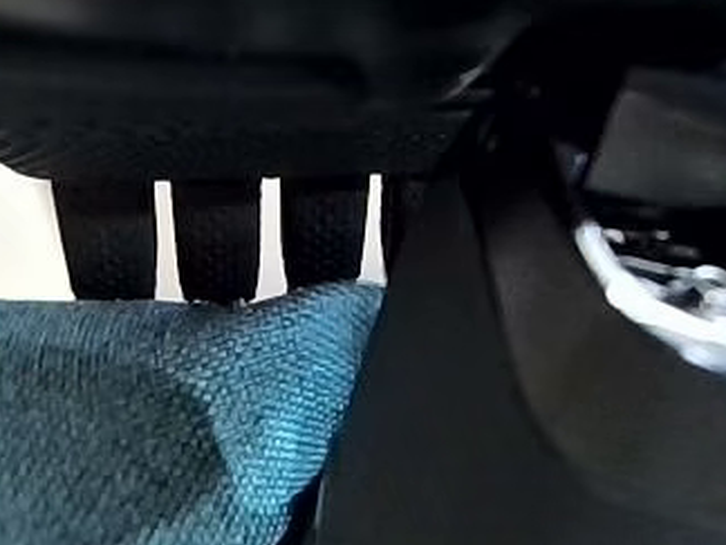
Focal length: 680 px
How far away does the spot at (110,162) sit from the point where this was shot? About 85 millimeters
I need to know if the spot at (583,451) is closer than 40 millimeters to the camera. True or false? False
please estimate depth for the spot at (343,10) About 61 millimeters
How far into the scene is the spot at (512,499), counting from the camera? About 76 millimeters
